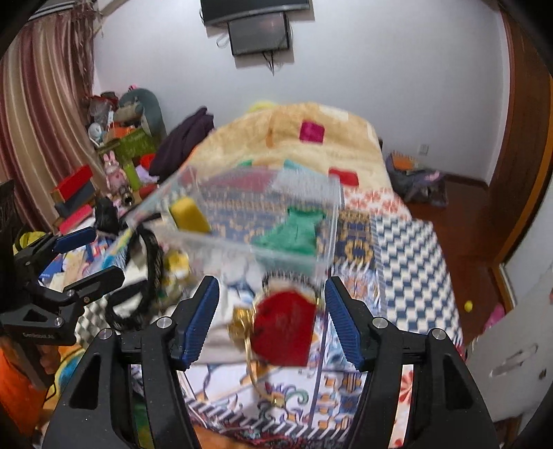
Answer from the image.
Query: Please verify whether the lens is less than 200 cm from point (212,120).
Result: yes
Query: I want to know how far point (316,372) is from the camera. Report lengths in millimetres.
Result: ~168 mm
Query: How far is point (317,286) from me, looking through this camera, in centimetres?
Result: ~21.1 cm
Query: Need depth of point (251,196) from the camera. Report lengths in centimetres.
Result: ~38.0 cm
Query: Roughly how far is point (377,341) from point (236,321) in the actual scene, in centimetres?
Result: ~12.8 cm
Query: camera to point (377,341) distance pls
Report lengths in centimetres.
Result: ~6.5 cm
